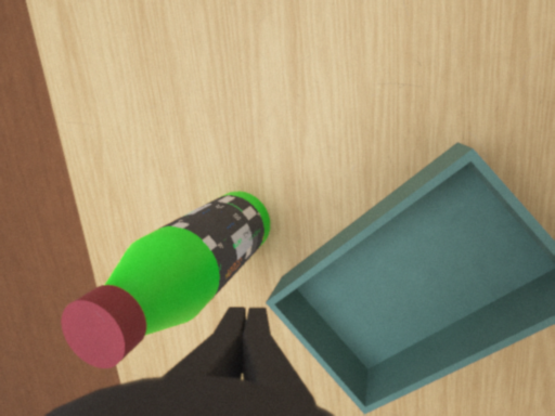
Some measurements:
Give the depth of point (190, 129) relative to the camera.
The depth is 10 in.

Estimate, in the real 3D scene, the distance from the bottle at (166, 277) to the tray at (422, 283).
It's about 7 in.

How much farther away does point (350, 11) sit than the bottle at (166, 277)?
Estimated 2 in.

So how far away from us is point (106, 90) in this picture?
Depth: 11 in.

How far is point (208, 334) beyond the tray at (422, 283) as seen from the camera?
Point (208, 334) is 3 in farther back.

